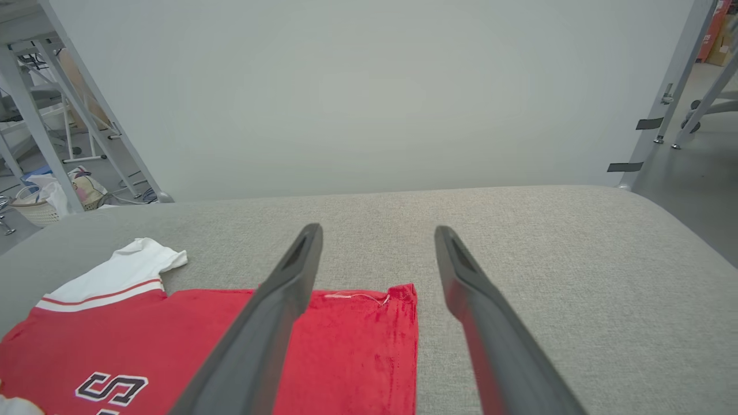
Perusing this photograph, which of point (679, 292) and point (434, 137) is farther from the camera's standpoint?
point (434, 137)

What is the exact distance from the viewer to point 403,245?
0.341 meters

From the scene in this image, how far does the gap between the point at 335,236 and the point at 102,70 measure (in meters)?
0.709

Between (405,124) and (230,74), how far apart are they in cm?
37.9

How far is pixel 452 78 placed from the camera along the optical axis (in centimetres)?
52.9

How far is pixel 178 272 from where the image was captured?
34.4 cm

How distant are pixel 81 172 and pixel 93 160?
36.00 inches

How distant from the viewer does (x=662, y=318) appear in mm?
234

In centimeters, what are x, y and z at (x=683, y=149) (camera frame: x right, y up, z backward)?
(136.0, 24.2, -115.4)

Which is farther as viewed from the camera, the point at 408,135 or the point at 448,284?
the point at 408,135

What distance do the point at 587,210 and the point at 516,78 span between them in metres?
0.281

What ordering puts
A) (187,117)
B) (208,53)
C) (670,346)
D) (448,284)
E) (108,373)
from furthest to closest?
(187,117), (208,53), (108,373), (670,346), (448,284)

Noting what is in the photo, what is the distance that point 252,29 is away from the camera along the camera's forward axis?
525 millimetres

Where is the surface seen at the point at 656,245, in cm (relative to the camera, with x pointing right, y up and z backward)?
(32.5, -4.6, -30.7)

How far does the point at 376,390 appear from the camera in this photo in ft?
0.693

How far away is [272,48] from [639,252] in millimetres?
647

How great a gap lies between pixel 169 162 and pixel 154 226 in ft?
1.280

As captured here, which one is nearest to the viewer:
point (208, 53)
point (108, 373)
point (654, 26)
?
point (108, 373)

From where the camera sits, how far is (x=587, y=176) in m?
0.608

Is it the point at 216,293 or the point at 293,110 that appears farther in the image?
the point at 293,110

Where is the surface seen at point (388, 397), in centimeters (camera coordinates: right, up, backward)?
(1.5, -14.2, -20.6)

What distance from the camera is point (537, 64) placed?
49.5cm

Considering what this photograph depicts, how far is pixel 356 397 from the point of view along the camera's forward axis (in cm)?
20.9
